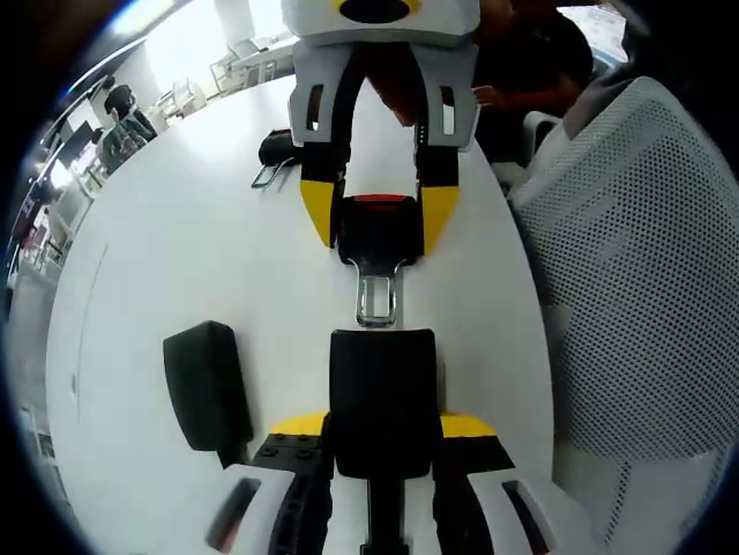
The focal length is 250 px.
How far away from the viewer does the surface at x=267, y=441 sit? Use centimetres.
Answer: 7.1
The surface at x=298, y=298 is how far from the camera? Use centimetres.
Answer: 14.9
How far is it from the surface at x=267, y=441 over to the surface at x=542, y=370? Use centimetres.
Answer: 15.4
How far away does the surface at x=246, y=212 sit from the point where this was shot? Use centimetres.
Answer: 17.9
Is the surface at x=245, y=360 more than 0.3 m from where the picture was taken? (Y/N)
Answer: N.
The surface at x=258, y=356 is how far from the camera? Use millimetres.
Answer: 135
